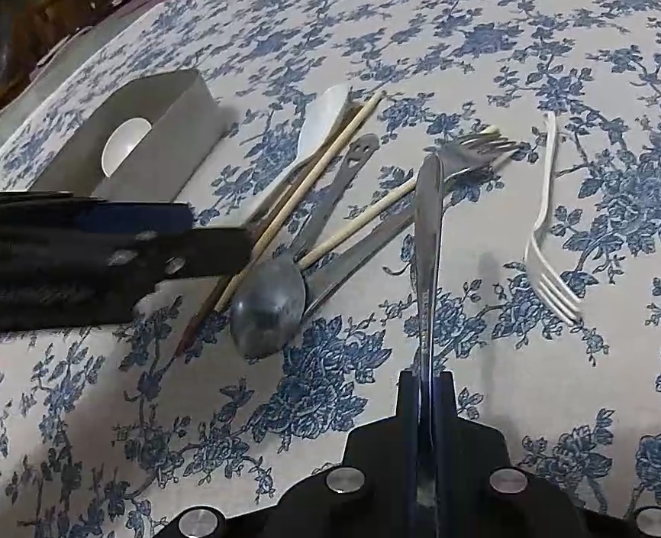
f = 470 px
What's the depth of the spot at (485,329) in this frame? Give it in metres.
0.199 m
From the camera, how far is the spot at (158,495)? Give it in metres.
0.201 m
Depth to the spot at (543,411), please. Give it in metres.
0.168 m
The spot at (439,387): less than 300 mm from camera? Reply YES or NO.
YES
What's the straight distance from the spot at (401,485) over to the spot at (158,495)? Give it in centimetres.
17.1 cm
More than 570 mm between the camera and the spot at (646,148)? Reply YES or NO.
NO
